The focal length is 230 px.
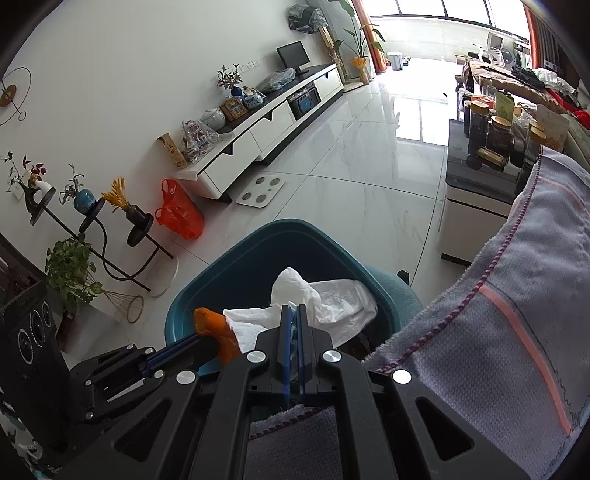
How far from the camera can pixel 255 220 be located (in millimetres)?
1320

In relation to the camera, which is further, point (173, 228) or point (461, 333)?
point (173, 228)

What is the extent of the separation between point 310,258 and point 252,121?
1506 mm

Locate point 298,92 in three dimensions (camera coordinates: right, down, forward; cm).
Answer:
(6.2, -139.4, 160.2)

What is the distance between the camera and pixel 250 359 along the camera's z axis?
0.256ft

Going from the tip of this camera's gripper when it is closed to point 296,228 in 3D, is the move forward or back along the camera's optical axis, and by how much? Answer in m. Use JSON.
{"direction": "forward", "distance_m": 0.106}

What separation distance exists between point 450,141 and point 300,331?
35.80 inches

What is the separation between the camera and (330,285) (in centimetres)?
16.2

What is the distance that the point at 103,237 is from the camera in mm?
1060

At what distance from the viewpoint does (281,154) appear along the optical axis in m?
1.672

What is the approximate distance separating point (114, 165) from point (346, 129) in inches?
68.75

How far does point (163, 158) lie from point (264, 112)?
800 millimetres

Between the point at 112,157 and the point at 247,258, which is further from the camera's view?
the point at 112,157

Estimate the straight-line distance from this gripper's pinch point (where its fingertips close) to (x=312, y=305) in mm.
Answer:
16

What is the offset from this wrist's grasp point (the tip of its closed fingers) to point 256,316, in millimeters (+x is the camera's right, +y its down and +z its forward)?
(-25, 6, 18)

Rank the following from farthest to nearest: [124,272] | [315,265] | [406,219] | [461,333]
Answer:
1. [124,272]
2. [406,219]
3. [315,265]
4. [461,333]

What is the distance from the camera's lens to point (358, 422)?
0.160 feet

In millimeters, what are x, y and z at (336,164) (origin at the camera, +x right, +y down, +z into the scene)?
(292, -583, 1378)

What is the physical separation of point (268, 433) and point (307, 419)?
2.3 cm

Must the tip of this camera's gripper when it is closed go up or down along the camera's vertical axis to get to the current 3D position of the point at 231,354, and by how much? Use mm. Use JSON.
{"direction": "down", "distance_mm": 37}

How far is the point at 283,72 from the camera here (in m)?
1.603

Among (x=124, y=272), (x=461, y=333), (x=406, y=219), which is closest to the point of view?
(x=461, y=333)

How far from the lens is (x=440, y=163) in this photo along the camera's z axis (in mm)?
1085

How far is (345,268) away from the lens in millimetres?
201

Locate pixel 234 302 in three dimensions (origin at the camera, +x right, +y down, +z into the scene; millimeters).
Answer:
(-73, 62, 278)

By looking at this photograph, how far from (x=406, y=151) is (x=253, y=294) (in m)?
1.434

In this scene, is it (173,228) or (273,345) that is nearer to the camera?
(273,345)
